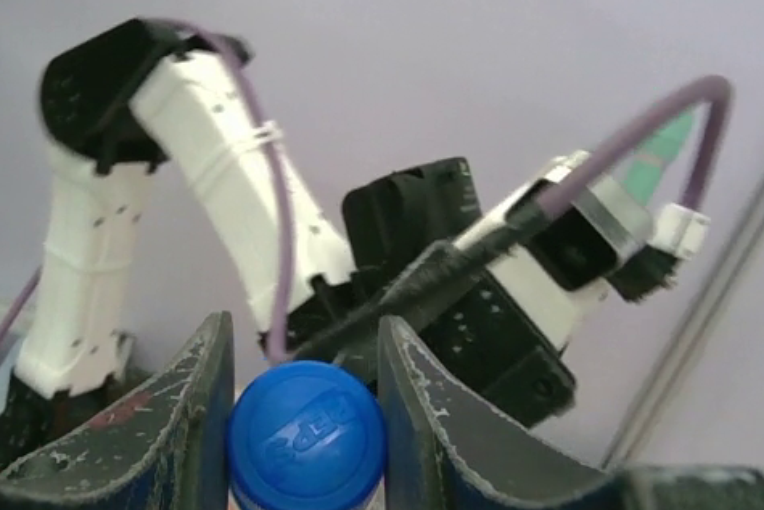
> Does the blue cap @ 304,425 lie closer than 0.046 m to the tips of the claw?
yep
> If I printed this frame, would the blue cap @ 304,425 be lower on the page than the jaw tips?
yep
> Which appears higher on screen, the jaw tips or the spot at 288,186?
the spot at 288,186
